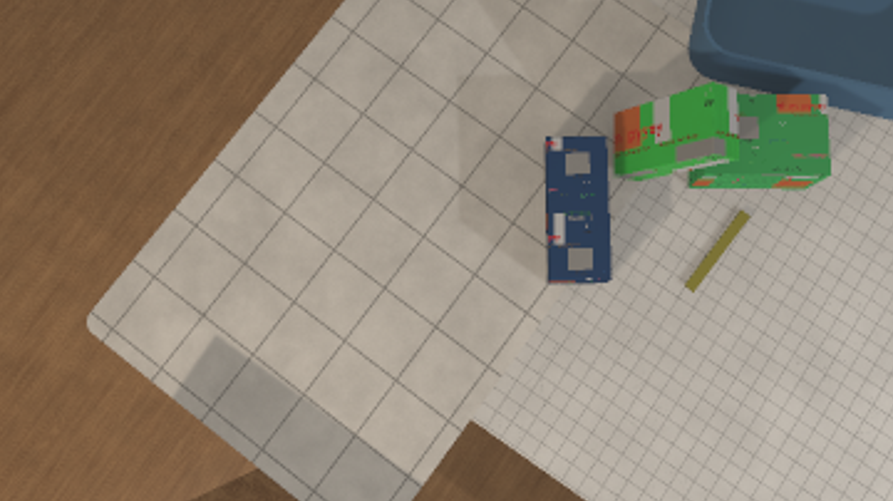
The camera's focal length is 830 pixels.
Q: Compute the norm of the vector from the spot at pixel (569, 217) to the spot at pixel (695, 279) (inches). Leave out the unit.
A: 5.3
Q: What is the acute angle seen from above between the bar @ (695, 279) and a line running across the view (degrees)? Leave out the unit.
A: 51
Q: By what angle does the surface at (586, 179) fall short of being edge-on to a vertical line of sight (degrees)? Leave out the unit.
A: 90
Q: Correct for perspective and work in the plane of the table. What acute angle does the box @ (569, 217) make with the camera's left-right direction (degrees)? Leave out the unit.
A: 90
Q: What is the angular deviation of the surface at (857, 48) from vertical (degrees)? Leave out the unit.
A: 90
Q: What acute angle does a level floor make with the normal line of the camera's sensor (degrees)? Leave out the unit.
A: 82
